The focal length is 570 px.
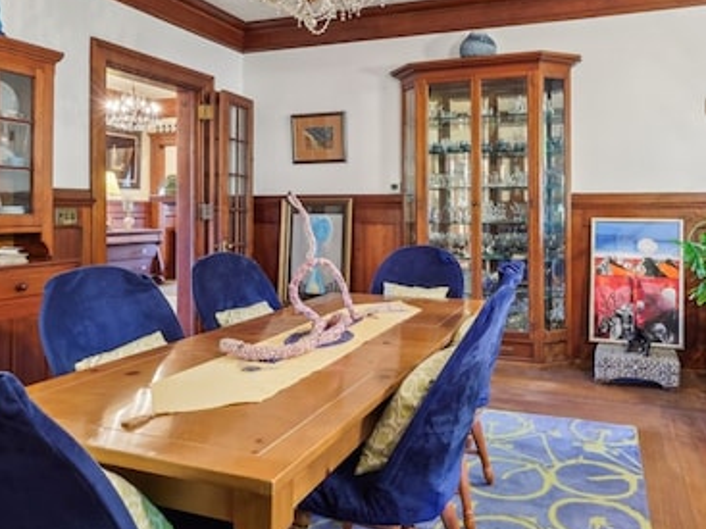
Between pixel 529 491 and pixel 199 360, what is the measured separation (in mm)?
1502

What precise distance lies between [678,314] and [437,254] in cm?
197

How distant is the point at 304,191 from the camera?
5.05 metres

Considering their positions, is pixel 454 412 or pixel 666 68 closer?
pixel 454 412

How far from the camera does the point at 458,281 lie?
120 inches

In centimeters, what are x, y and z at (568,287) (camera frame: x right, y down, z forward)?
(162, 17, 417)

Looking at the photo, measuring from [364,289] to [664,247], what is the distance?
7.74ft

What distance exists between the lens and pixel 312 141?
4.97m

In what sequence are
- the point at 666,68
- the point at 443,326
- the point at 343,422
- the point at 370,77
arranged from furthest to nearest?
the point at 370,77
the point at 666,68
the point at 443,326
the point at 343,422

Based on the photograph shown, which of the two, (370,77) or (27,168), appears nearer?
(27,168)

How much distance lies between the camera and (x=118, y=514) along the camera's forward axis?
100cm

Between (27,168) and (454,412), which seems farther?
(27,168)

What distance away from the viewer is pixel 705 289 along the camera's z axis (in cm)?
318

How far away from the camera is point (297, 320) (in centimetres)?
239

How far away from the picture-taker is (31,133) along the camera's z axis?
3.14 m

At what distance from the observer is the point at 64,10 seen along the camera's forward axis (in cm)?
352

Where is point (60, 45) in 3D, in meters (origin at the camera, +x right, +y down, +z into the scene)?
(-1.77, -1.35, 3.52)

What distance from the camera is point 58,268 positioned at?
10.4ft

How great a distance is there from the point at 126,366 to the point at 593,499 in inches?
73.0

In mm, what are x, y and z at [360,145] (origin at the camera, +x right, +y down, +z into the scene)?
(78, -1026, 4793)

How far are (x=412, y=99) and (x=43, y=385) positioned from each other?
3522 mm

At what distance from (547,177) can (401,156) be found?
3.97ft

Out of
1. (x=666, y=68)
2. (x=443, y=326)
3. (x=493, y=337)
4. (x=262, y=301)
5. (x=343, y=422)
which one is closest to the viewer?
(x=343, y=422)
